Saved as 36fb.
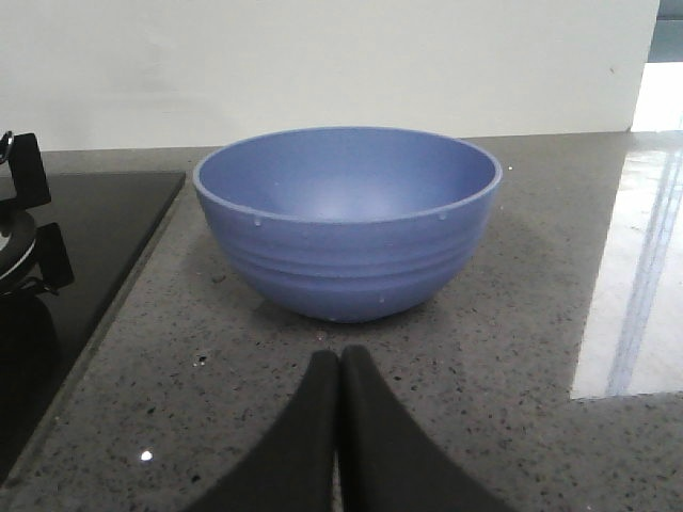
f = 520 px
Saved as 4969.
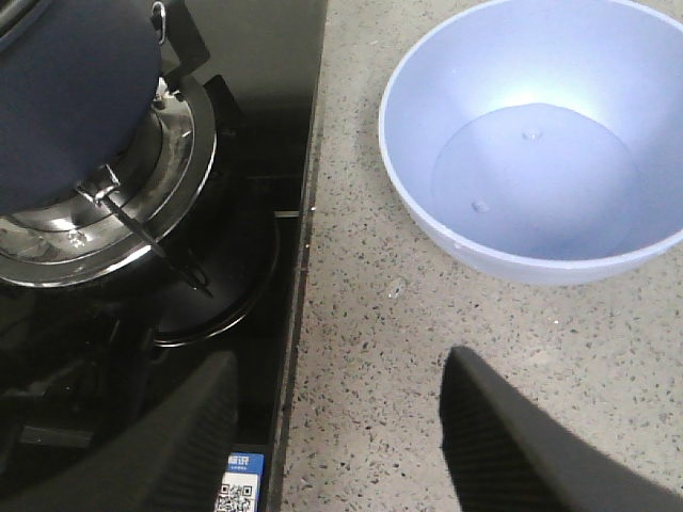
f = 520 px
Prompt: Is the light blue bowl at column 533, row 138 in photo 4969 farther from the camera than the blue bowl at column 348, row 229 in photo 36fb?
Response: Yes.

